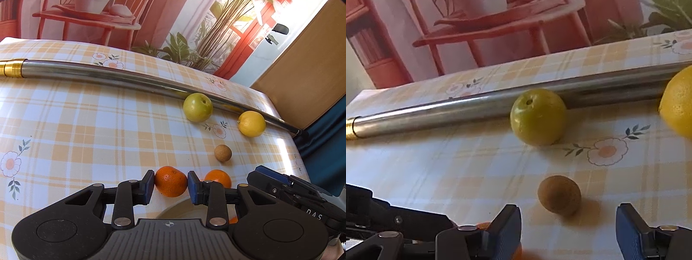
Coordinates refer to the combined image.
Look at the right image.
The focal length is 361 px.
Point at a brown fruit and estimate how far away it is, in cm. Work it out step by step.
Position in the image: (559, 196)
Edge pixels: (539, 185), (580, 206)
Size in pixels = √((580 − 539)² + (206 − 185)²) = 46 px
Real size ≈ 3.1 cm
Depth = focal length × real size / size in pixels = 361 × 3.1 / 46 = 24.3 cm
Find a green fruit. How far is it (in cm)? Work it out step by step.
Position in the image: (539, 117)
Edge pixels: (509, 117), (568, 117)
Size in pixels = 568 − 509 = 59 px
Real size ≈ 4.8 cm
Depth = focal length × real size / size in pixels = 361 × 4.8 / 59 = 29.4 cm
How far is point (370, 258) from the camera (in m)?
0.08
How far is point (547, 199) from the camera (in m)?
0.23
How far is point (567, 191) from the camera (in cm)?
22.7
